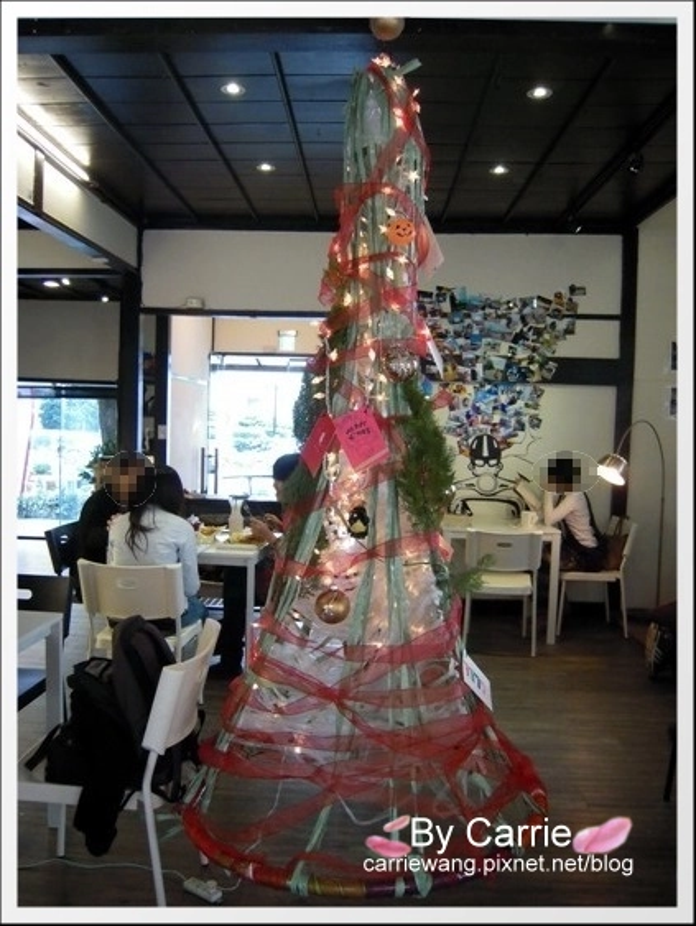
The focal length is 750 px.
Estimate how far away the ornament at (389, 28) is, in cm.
262.0
